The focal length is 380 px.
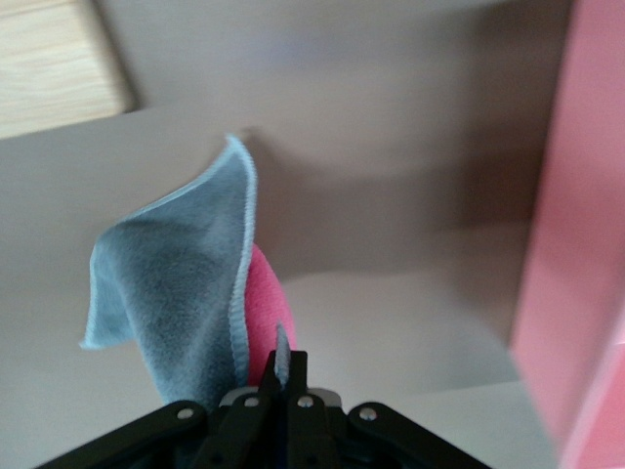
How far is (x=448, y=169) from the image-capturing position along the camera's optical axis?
0.251 metres

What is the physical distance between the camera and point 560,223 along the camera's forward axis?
24.2 cm

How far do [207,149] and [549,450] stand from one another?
52.0 cm

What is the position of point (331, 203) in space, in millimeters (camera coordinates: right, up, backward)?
(11, 22, -261)

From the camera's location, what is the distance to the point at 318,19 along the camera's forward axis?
201mm

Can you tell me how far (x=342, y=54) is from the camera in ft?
0.691

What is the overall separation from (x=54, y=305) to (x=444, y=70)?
32.9cm

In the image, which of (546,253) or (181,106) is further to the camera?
(546,253)

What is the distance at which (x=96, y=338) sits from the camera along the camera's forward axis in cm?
30.6

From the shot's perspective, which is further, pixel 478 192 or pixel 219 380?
pixel 478 192

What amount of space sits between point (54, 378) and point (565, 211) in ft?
1.422

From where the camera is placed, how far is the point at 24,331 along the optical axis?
31.0 centimetres

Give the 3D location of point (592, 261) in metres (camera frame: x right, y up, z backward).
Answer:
(0.157, -0.014, -0.212)

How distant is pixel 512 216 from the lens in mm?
273

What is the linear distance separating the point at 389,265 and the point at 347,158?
94 mm

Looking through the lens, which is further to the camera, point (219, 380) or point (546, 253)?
point (546, 253)

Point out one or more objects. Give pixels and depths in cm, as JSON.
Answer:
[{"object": "cloth", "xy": [176, 283], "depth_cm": 19.0}]

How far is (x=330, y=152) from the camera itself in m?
0.241
